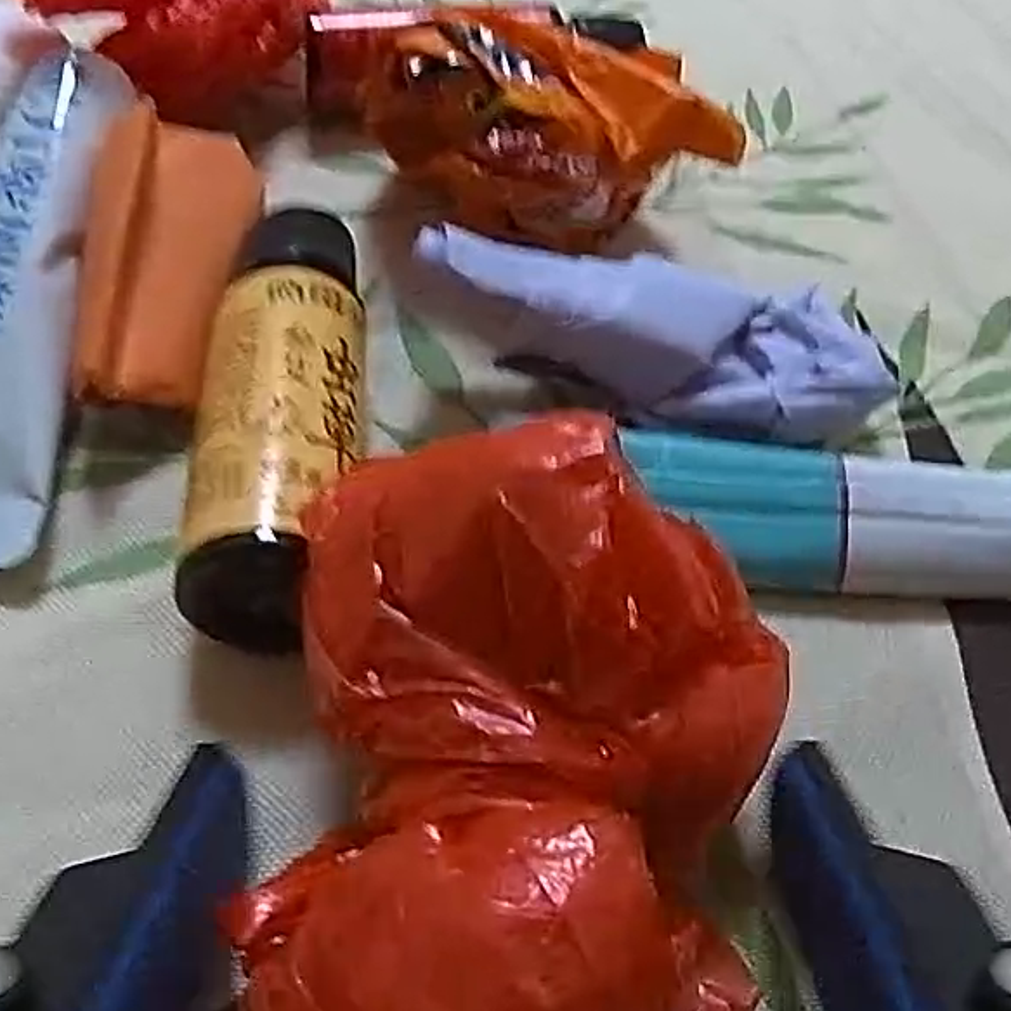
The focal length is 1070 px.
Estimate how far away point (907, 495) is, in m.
0.143
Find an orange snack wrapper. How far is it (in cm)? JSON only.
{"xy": [528, 111], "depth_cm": 15.8}
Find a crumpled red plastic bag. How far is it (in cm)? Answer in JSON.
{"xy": [510, 892], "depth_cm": 8.5}
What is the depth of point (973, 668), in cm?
14.0
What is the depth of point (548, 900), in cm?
8.5
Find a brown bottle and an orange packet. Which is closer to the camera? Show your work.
Brown bottle: pixel (276, 423), depth ≈ 13.2 cm
Orange packet: pixel (155, 267), depth ≈ 15.7 cm
Comparison: 13.2 < 15.7
Closer to the camera: brown bottle
